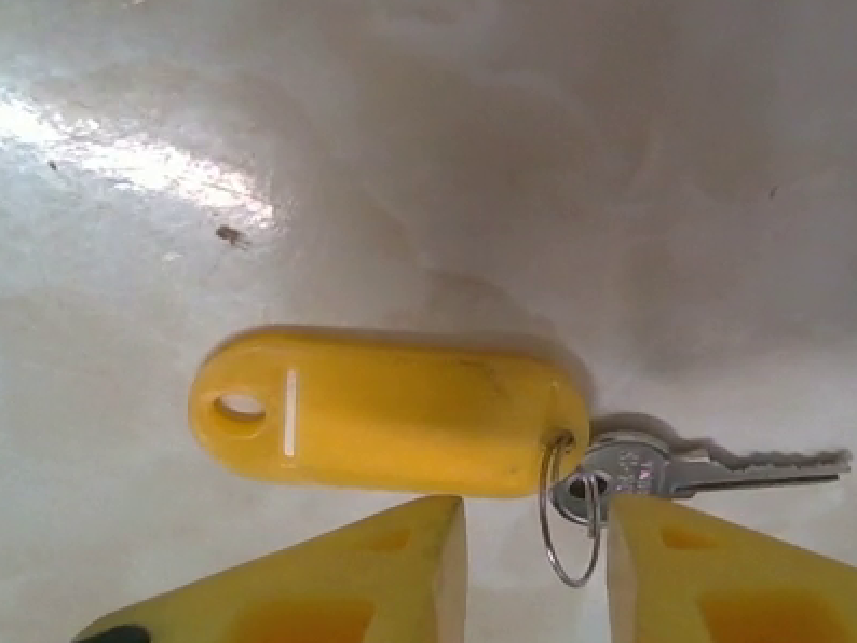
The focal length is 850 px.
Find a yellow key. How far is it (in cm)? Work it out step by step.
Pixel: (296, 404)
Edge pixels: (190, 397), (588, 428)
Apparent size = sqrt((588 - 190)^2 + (428 - 397)^2) = 399 px
True size ≈ 4.9 cm
Depth = focal length * true size / apparent size = 850 * 4.9 / 399 = 10.4 cm
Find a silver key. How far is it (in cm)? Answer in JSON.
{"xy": [627, 462], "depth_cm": 11.4}
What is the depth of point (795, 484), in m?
0.121
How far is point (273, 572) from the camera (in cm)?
7.3
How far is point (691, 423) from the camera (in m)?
0.114
